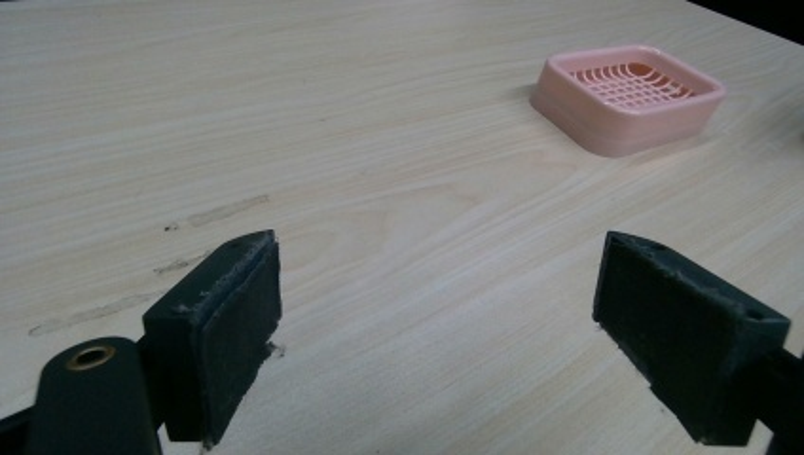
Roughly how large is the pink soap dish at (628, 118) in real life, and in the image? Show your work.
Real size ≈ 13.3 cm
Edge pixels: (540, 111), (722, 88)
Size in the image = √((722 − 540)² + (111 − 88)²) = 183 px
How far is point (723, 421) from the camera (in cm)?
6.7
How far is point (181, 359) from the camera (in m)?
0.062
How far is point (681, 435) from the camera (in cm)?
15.8
